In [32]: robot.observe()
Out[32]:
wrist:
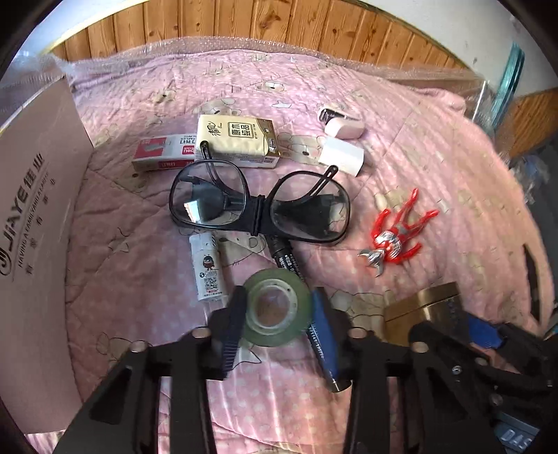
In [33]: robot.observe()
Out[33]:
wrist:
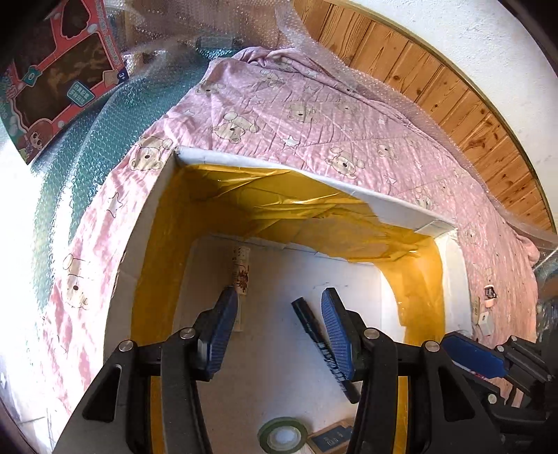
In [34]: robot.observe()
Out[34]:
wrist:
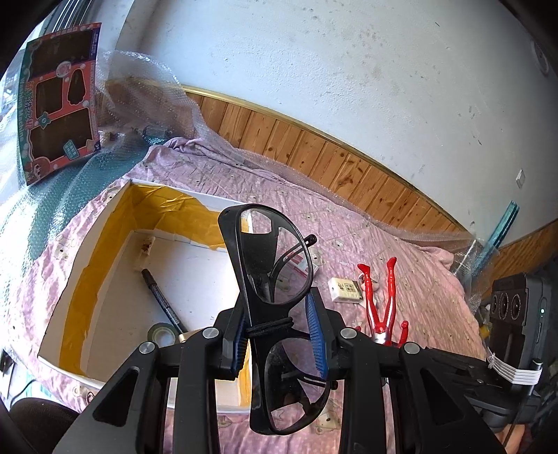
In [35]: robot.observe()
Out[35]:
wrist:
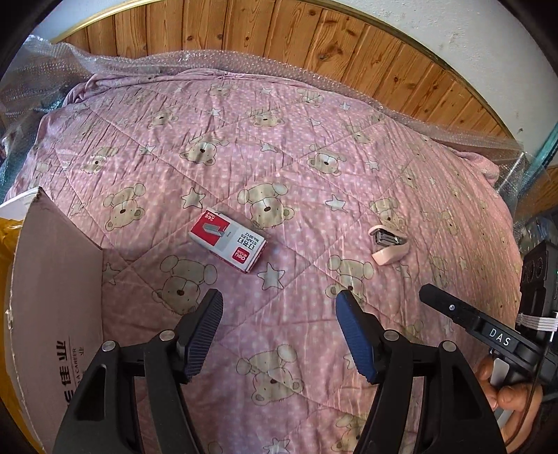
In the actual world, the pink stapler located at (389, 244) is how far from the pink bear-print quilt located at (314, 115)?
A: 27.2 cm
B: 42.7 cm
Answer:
A
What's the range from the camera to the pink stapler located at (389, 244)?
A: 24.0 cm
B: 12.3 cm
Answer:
A
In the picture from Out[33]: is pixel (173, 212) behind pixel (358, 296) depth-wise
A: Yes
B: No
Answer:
B
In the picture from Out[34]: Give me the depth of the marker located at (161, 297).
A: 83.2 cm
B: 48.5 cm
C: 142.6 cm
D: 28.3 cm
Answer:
D
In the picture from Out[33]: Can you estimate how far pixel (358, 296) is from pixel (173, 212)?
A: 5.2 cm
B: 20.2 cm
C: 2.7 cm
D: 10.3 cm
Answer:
B
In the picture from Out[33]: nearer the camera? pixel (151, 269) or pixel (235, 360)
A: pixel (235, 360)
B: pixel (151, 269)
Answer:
B
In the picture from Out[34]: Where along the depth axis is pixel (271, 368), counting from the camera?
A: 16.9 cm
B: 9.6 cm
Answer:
B
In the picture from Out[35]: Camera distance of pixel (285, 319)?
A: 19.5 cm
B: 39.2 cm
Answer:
A
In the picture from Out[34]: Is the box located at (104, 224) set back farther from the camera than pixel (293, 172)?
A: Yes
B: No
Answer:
B
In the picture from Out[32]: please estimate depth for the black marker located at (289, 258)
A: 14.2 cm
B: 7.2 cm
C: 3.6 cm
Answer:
A
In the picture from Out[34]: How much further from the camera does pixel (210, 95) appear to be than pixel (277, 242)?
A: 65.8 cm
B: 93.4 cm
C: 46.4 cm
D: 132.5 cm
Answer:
C
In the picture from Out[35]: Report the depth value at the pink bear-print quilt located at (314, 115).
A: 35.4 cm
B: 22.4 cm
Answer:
A
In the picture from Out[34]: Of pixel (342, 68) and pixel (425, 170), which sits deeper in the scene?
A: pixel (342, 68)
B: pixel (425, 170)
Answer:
B
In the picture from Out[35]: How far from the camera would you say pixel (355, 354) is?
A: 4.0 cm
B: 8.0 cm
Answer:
B
